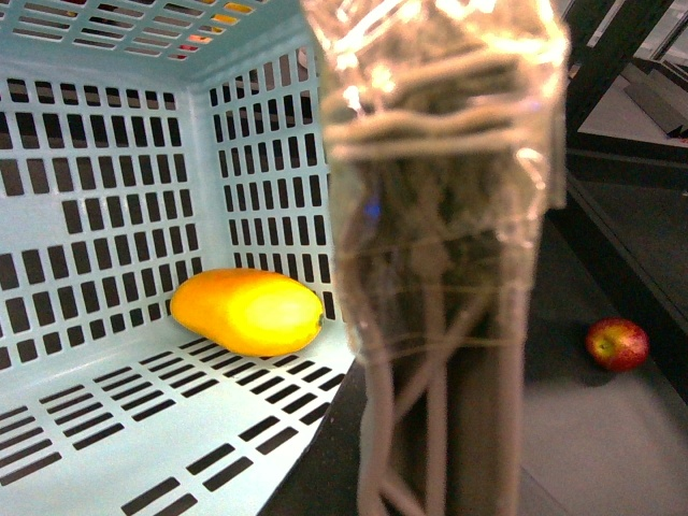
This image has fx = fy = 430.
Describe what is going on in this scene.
A pale basket with slotted sides is on the left, with a yellow-orange, mango-like fruit inside it. A gripper finger wrapped in shiny clear material fills the middle of the view, and a round red fruit rests on a dark surface to the right.

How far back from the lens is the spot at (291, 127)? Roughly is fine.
30 cm

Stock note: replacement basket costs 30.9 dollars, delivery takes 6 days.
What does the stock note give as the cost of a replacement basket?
30.9 dollars

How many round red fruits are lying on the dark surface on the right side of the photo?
There is one round red fruit on that surface.

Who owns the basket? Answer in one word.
Unknown

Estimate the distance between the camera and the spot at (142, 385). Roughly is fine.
28 cm

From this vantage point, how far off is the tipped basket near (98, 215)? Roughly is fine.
30 cm

